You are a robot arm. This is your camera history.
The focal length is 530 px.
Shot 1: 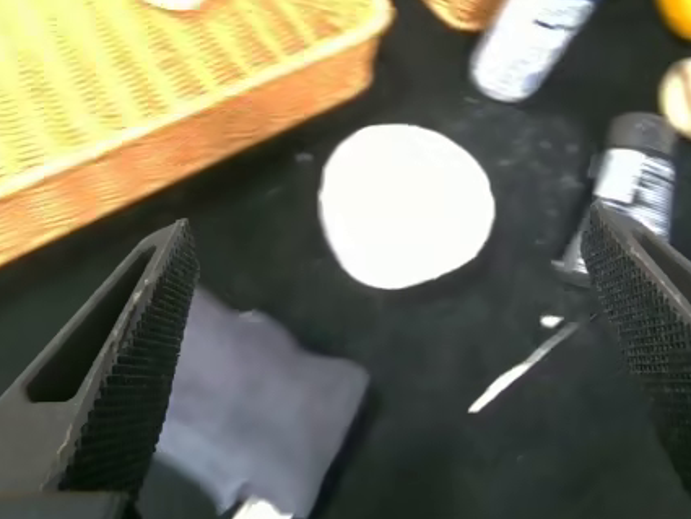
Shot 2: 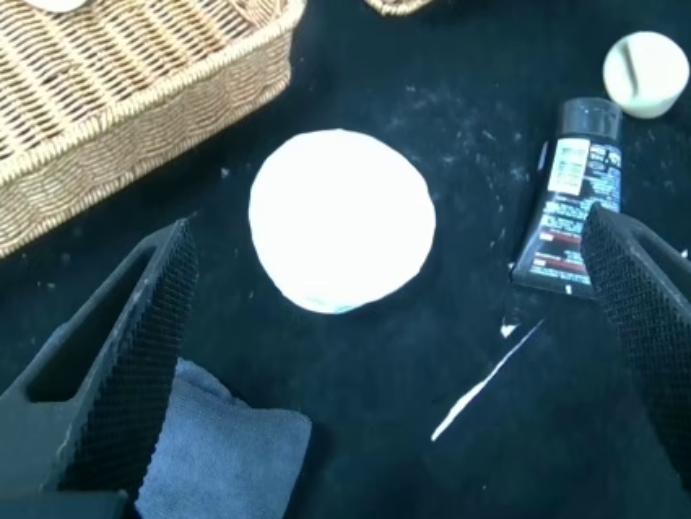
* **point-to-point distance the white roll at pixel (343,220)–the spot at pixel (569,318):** 16.4 cm.
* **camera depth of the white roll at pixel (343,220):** 28.9 cm.
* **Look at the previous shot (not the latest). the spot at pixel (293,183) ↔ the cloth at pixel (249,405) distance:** 15.7 cm.
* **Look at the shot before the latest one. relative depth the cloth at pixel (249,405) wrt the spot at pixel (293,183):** -9.3 cm.
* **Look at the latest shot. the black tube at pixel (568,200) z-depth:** 33.4 cm.
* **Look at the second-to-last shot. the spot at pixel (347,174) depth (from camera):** 32.2 cm.
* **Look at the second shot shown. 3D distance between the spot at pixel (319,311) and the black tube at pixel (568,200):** 17.4 cm.
